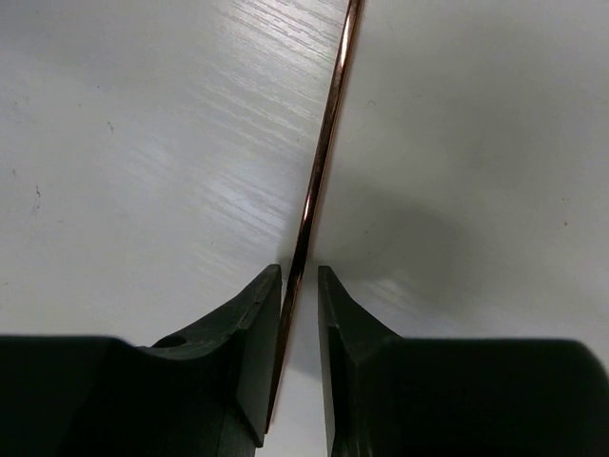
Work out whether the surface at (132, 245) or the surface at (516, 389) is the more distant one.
The surface at (132, 245)

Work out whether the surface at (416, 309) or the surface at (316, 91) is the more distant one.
The surface at (416, 309)

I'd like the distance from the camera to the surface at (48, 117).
Approximately 0.141 metres

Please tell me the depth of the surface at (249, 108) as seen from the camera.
Approximately 0.127 metres

